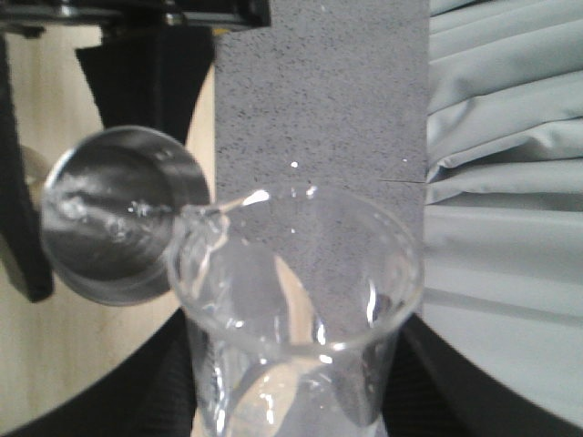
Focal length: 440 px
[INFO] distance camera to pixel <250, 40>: 353 millimeters
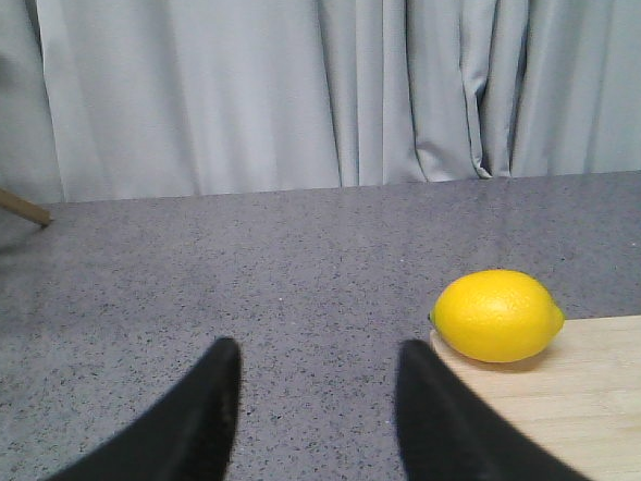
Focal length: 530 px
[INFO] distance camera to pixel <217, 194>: 743 millimeters
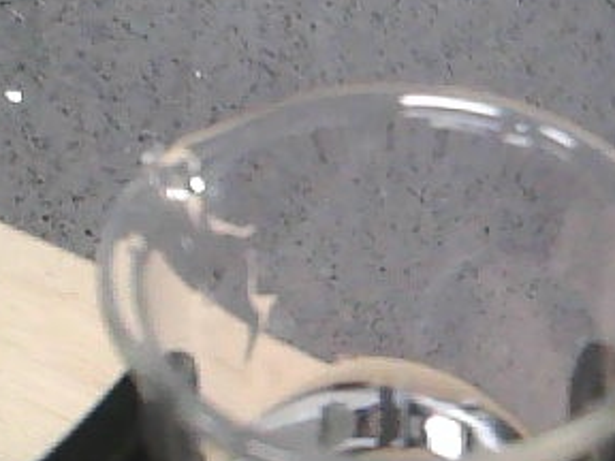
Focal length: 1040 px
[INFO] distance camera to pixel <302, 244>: 114 millimeters
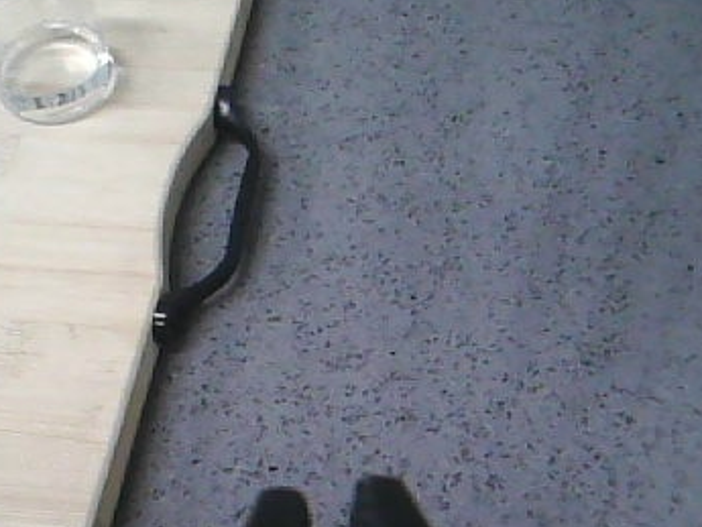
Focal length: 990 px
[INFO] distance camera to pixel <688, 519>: 285 millimeters
